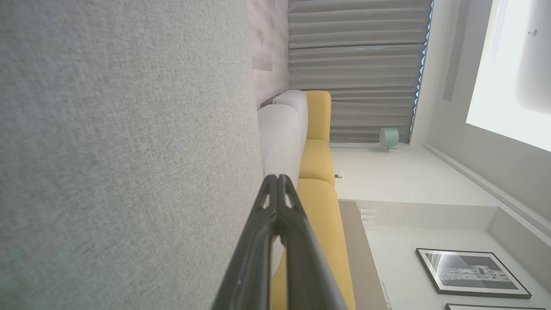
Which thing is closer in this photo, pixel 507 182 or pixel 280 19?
pixel 507 182

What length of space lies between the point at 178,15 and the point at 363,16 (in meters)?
3.64

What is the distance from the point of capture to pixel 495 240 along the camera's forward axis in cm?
178.3

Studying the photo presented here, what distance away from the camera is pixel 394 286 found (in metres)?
1.45

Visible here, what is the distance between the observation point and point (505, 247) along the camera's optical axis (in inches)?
67.11

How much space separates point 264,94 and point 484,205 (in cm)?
222.8

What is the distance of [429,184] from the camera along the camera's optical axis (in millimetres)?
2227

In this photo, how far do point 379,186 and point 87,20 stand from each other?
8.107 feet

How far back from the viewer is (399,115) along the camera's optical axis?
3.35m

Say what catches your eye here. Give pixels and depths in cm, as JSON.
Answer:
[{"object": "yellow sofa", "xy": [317, 159], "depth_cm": 212.9}]

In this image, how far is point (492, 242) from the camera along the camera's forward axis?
1.76 metres

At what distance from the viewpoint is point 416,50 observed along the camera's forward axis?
296.9 cm

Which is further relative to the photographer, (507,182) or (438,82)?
(438,82)

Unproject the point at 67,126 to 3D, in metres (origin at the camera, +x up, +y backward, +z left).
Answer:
(0.018, -0.094, 0.096)

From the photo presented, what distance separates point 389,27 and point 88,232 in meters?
3.84

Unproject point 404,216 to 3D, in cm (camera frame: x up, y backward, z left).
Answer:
(-49.1, -198.3, -122.4)

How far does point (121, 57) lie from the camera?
117mm

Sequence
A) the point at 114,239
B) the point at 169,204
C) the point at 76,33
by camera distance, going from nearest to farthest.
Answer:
the point at 76,33 < the point at 114,239 < the point at 169,204
